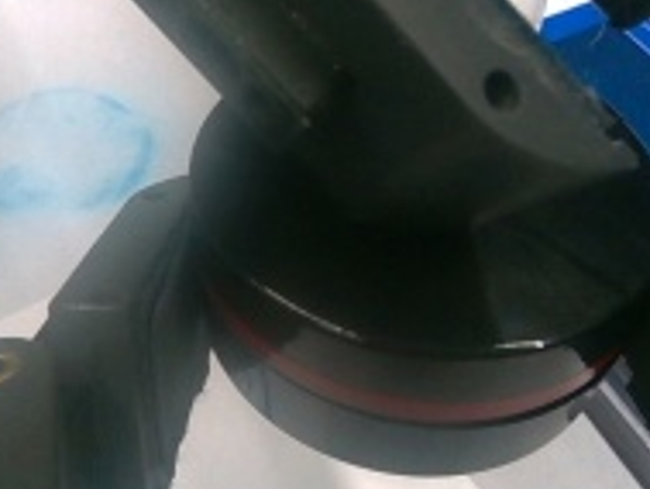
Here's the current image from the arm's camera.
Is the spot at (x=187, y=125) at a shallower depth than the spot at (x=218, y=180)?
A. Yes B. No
B.
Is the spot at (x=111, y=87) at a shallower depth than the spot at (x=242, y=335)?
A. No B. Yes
A.
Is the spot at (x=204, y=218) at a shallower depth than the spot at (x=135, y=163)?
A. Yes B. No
A.
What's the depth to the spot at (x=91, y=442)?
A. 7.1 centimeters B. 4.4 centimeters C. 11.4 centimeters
A.
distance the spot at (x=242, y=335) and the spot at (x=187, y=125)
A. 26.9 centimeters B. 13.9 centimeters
B.
